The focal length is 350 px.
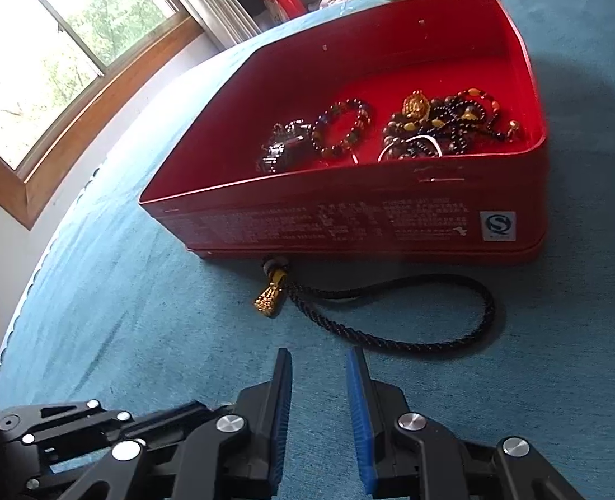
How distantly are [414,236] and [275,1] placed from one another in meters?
2.38

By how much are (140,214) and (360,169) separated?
33.7 centimetres

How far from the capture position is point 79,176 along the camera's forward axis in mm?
1227

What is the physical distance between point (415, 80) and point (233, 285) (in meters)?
0.23

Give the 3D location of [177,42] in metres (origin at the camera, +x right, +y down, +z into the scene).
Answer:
(-0.728, -1.167, 1.576)

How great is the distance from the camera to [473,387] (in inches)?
4.84

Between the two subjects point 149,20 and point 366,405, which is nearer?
point 366,405

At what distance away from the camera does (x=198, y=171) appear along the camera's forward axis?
27.2cm

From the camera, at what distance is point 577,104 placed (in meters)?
0.17

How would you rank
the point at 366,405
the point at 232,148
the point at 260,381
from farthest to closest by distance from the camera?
1. the point at 232,148
2. the point at 260,381
3. the point at 366,405

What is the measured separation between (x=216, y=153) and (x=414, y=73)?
19.5cm

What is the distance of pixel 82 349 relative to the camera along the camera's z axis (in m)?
0.29

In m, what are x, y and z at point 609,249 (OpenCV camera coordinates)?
(0.145, -0.003, 0.118)

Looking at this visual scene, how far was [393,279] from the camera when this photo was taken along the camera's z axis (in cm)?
17.1

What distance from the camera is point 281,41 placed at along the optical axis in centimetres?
31.0

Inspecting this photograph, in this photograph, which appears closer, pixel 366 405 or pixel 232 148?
pixel 366 405

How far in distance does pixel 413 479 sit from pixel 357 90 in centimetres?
31.4

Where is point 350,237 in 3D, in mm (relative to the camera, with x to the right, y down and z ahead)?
(21, -6, 170)

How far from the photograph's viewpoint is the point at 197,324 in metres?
0.22

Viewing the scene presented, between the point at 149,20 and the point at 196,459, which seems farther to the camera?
the point at 149,20

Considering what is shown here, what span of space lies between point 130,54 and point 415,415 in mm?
1975

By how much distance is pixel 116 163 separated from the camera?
60.7 centimetres

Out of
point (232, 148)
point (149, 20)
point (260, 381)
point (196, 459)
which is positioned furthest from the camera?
point (149, 20)
